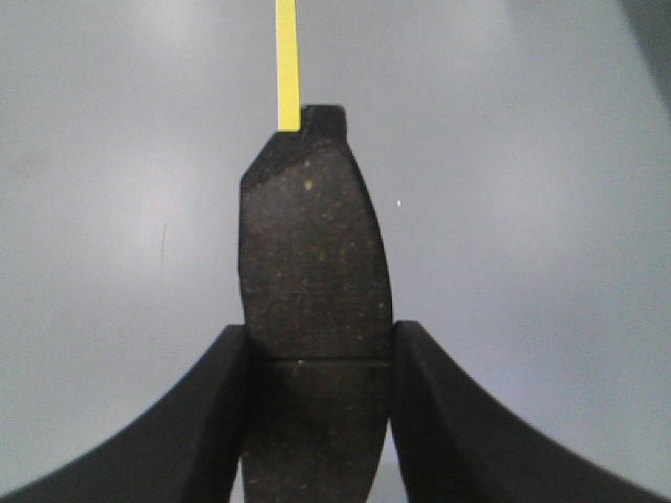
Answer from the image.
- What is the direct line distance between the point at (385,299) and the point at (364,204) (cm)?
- It comes to 2.2 cm.
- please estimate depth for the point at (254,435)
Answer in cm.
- About 12.4 cm from the camera.
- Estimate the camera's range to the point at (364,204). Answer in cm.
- Depth: 11.7 cm.
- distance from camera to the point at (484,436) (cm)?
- The depth is 7.7 cm.
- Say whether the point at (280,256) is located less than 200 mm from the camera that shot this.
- Yes
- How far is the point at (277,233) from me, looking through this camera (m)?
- The camera is 0.118 m from the point at (277,233).
